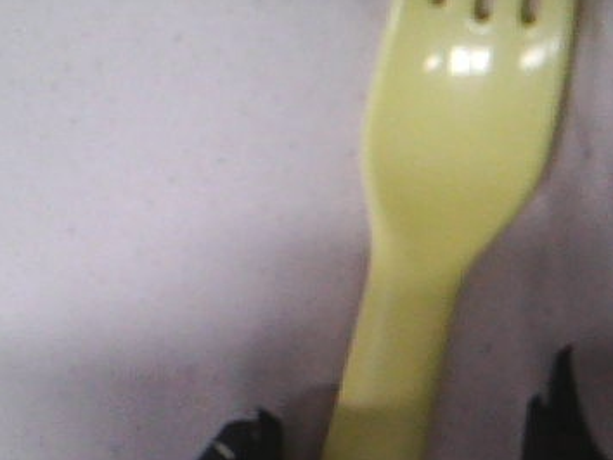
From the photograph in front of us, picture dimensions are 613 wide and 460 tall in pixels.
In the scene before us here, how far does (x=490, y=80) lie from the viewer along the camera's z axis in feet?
0.38

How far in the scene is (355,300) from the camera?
0.420ft

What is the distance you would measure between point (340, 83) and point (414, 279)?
1.17 inches

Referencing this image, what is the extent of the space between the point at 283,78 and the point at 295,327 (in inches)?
1.46

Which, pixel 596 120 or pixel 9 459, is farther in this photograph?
pixel 9 459

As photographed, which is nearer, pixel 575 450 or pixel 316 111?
pixel 575 450

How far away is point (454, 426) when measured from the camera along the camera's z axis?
0.13 m

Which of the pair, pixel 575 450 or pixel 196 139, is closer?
pixel 575 450

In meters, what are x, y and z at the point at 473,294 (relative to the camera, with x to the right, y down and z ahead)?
(0.025, 0.010, 0.124)

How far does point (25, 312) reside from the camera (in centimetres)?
13.3

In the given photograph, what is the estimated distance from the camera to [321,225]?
0.13 metres

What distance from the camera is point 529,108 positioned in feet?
0.37

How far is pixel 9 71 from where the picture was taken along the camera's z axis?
0.416ft

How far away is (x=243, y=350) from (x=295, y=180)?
0.03 metres

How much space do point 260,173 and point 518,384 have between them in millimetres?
50

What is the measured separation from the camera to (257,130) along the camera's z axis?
125 mm

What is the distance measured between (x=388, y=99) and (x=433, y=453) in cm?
5.5

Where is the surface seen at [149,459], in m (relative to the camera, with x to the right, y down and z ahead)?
(-0.024, 0.036, 0.135)

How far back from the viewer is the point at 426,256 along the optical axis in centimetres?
11.9

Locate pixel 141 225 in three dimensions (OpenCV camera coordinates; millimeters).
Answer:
(-24, -1, 129)

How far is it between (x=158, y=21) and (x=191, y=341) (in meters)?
0.05
